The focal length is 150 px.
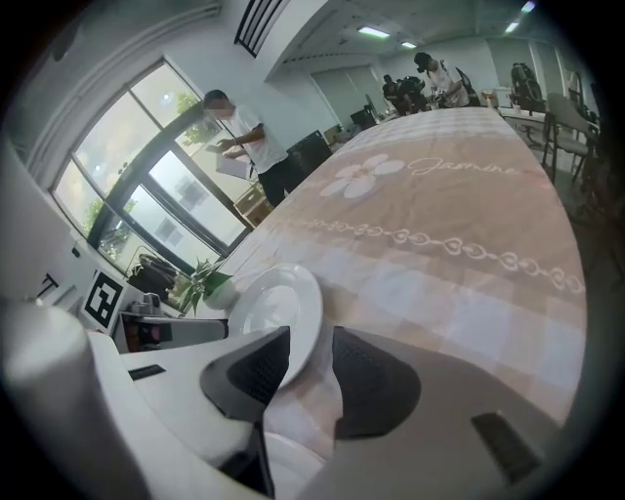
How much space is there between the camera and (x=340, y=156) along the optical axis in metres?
0.454

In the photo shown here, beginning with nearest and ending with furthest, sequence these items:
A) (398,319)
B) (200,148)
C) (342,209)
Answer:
(398,319), (342,209), (200,148)

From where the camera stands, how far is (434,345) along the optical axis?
0.070 m

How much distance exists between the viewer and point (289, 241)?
0.841 ft

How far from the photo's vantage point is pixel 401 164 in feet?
0.721

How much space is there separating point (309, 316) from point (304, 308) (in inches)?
0.53

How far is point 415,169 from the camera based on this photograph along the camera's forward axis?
0.190m

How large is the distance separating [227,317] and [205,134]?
3.374 meters

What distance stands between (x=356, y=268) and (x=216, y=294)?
8.45 inches

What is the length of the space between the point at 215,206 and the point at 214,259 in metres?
1.014

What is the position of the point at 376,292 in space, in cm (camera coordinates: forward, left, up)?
(11.8, -5.3, -3.5)

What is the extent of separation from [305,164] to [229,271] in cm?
239.2

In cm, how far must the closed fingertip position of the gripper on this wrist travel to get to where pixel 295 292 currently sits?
6.3

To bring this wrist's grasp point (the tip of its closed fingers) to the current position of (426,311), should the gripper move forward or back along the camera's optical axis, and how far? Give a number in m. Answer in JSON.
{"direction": "back", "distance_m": 0.020}

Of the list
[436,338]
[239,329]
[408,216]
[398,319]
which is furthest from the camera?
[239,329]

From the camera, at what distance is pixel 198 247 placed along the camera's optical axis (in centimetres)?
233.5

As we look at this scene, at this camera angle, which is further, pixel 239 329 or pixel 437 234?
pixel 239 329

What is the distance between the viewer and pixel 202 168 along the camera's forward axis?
2051mm

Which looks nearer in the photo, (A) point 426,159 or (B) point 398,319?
(B) point 398,319

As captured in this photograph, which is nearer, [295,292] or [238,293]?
[295,292]

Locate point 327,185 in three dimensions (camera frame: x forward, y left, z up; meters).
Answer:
(0.333, -0.032, 0.160)

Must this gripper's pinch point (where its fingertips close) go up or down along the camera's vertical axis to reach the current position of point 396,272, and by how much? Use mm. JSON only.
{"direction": "up", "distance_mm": 34}

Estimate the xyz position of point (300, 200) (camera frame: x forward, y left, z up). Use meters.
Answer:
(0.366, 0.037, 0.132)

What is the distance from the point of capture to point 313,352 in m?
0.112

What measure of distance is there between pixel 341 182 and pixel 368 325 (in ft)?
0.951

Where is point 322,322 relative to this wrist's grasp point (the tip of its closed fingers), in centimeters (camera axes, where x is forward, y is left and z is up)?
(2.0, -1.5, -1.3)

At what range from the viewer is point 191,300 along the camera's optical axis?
0.546ft
